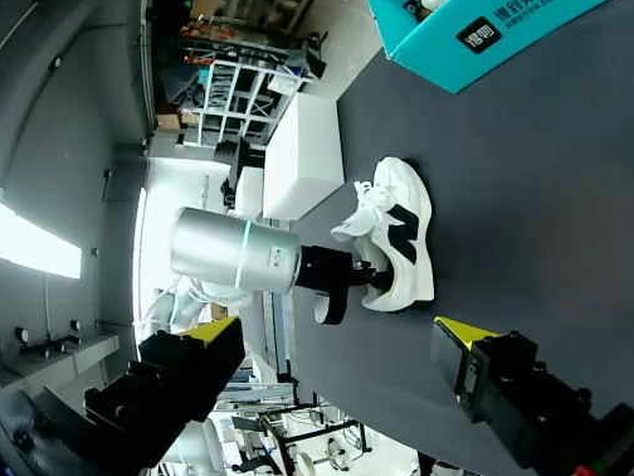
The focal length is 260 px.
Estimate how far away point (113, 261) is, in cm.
346.7
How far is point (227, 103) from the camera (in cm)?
348.9
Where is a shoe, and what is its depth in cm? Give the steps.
Position in the image: (388, 227)
Opposite edges: (334, 236), (425, 233)
Size in the image = sqrt((425 - 334)**2 + (236 - 233)**2) = 91 px
Actual size ~ 16.0 cm
Distance from the camera = focal length * actual size / size in the image = 260 * 16.0 / 91 = 45.7 cm
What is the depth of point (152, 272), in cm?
381.2
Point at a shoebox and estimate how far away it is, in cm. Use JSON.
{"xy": [438, 48], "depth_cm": 30.0}
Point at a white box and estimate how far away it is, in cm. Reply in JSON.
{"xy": [303, 173], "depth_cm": 67.6}
